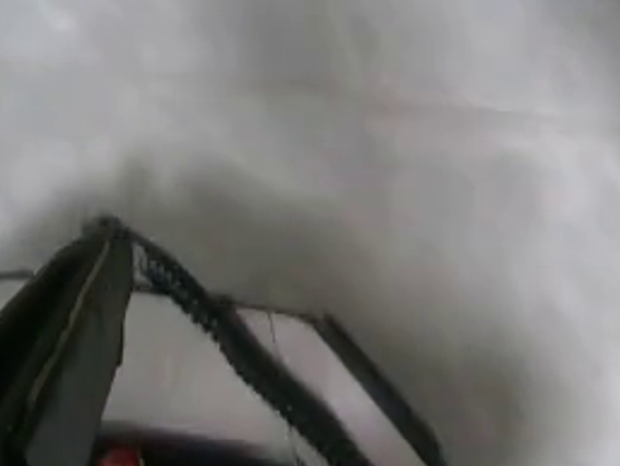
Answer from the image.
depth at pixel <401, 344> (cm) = 74.9
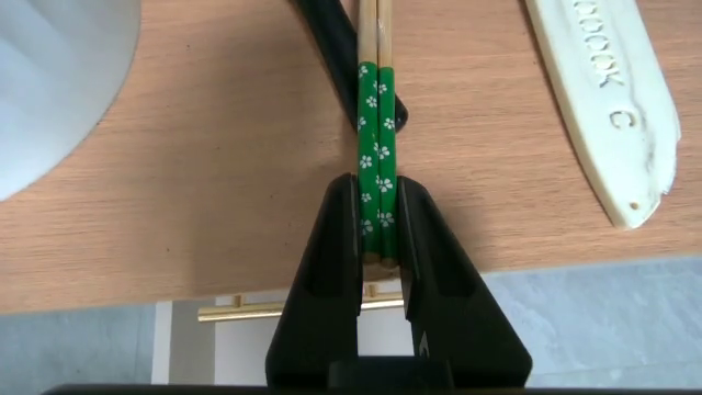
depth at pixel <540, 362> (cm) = 79.7
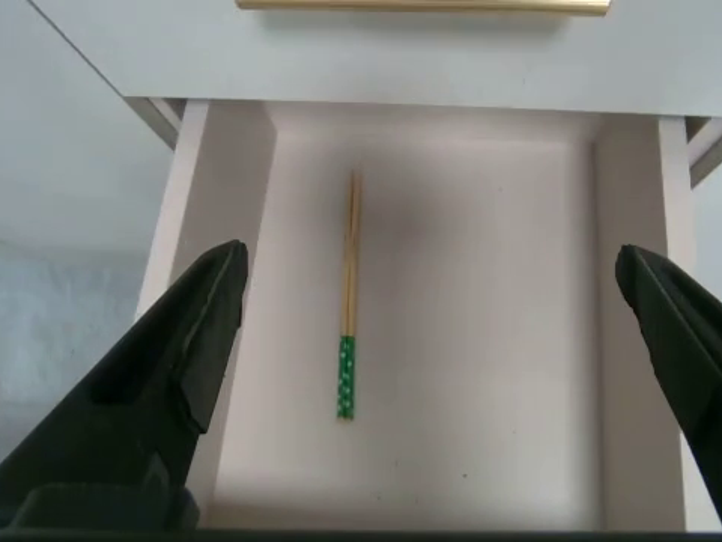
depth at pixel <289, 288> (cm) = 47.1
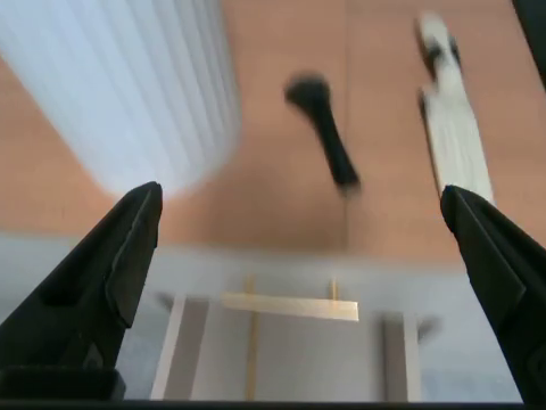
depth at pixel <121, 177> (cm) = 30.5
